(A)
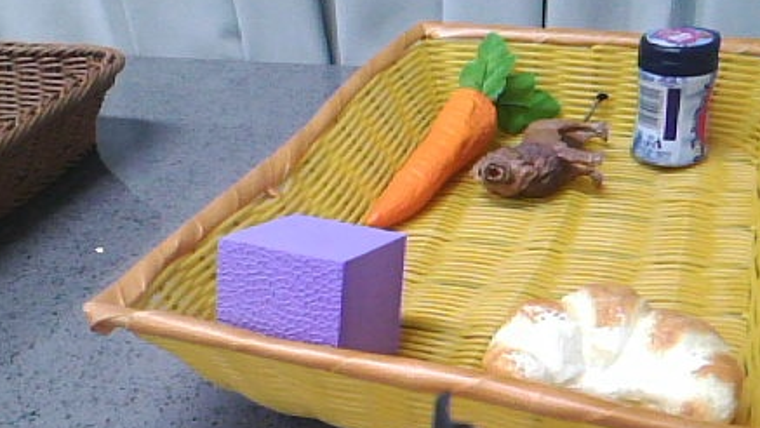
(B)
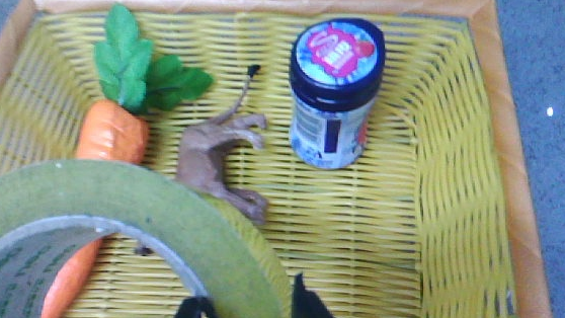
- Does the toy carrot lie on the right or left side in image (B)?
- Left
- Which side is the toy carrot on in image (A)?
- Right
